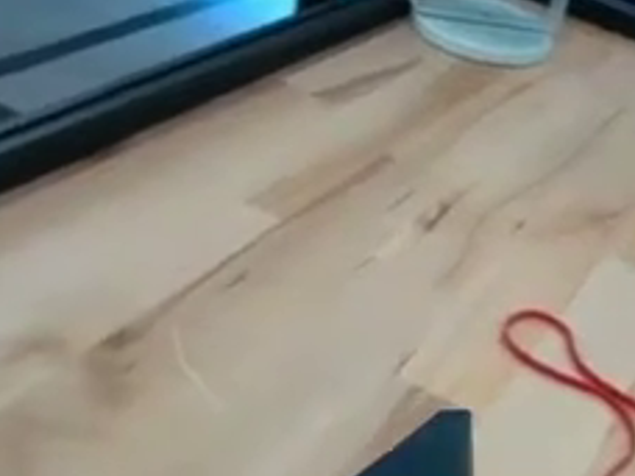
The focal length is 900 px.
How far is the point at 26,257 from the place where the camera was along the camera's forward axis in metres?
0.389

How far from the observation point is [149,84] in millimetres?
491

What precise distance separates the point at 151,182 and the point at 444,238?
0.453 ft

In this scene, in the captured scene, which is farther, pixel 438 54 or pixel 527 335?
pixel 438 54

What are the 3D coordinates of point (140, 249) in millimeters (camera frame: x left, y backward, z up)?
(71, -401, -5)

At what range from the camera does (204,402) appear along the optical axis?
1.087ft

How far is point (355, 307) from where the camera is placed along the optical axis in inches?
15.13

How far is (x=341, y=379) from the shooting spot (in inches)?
13.69

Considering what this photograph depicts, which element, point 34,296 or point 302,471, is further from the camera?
point 34,296

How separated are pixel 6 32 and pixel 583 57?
82.11 inches

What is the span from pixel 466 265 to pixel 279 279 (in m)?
0.088

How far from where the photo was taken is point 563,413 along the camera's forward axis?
0.342 meters

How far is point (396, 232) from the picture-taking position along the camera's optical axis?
435 mm

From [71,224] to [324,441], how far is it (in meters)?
0.157

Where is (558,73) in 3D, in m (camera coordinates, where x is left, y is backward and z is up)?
(-0.170, -0.624, 0.116)

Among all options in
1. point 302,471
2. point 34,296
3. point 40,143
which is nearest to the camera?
point 302,471

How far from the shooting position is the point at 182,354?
35.0 cm

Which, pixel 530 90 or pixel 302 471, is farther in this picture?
pixel 530 90

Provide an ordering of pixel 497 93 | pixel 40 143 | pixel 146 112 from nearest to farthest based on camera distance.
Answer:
pixel 40 143 → pixel 146 112 → pixel 497 93

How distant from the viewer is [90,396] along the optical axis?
12.93 inches

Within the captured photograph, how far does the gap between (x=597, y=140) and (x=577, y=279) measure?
160 mm

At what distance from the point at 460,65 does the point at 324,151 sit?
16.9 centimetres

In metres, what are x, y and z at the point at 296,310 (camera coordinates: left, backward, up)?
(0.007, -0.379, -0.030)
